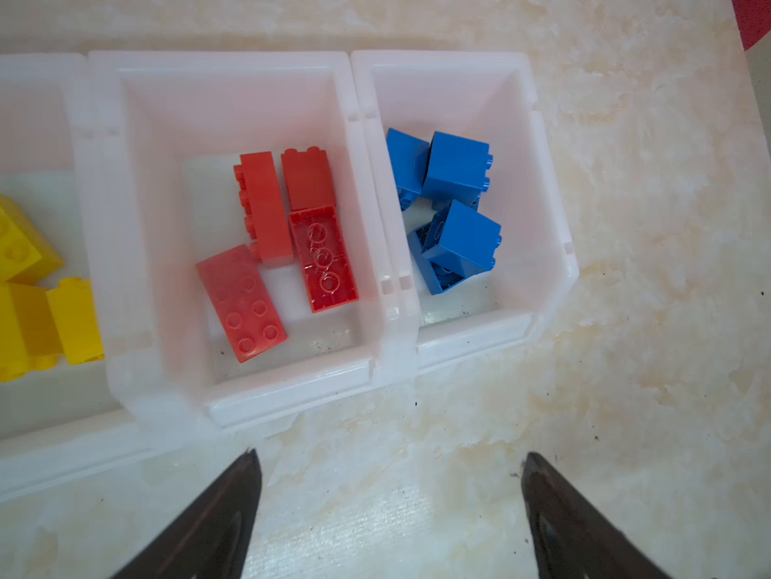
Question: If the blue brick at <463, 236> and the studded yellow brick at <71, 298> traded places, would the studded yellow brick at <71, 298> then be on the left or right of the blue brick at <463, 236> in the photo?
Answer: right

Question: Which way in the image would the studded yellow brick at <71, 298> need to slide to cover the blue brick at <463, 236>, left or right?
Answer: right

